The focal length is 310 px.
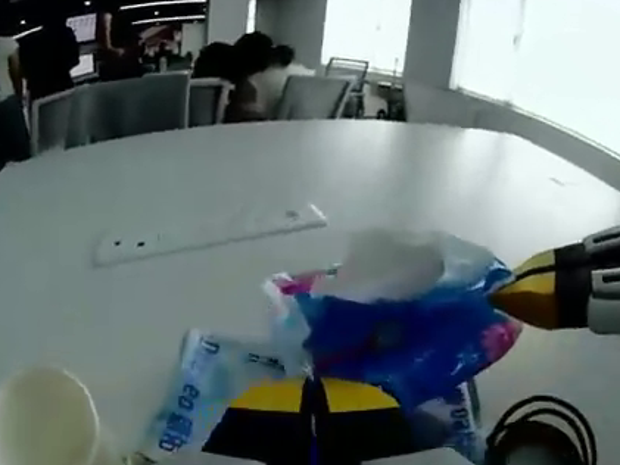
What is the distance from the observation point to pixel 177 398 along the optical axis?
179 millimetres

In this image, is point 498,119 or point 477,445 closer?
point 477,445

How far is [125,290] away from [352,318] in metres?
0.252

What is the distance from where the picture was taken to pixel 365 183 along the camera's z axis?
473mm

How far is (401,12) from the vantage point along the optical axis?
245.1cm

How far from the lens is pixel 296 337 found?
5.06 inches

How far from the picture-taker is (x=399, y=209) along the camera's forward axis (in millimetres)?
408

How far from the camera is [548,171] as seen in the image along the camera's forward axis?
623 millimetres

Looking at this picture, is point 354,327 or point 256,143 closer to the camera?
point 354,327

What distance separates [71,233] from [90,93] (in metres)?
0.851

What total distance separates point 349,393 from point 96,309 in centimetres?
27.2

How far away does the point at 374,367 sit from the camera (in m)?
0.125

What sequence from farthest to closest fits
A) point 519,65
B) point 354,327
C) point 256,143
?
point 519,65 → point 256,143 → point 354,327

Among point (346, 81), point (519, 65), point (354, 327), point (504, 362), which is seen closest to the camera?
point (354, 327)

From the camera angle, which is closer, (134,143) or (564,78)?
(134,143)

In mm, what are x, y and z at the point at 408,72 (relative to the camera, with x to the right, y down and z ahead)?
(925, -1538, 2622)

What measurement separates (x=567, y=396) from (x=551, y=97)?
7.387ft

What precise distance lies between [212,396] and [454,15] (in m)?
2.902

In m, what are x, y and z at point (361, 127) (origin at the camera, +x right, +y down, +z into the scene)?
(0.130, -0.270, 0.766)

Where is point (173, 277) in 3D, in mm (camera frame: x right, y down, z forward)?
(-139, 45, 294)

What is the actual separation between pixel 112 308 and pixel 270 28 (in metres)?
5.689

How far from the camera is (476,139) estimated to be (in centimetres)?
76.4

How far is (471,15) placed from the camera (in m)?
1.853
